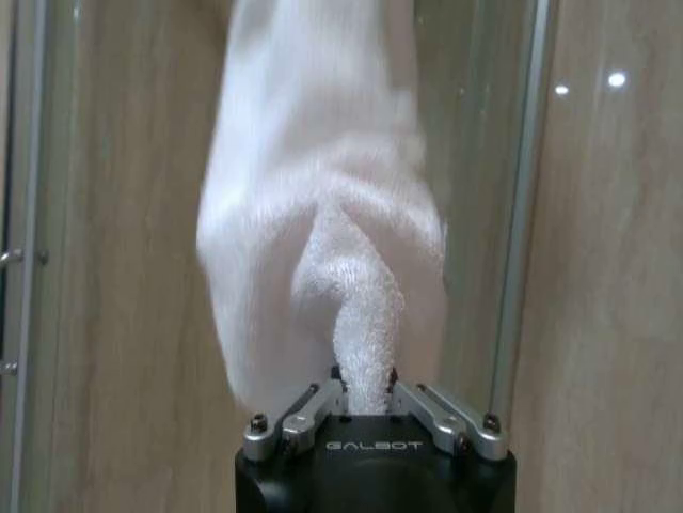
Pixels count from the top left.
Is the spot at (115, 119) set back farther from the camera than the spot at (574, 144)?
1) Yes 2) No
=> 1
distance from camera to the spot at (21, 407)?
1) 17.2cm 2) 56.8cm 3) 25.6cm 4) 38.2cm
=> 2
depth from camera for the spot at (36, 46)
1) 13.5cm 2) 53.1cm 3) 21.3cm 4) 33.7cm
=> 2
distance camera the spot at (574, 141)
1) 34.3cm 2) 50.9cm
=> 1
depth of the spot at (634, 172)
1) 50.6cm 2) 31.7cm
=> 2
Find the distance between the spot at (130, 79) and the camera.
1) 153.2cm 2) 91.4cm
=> 2
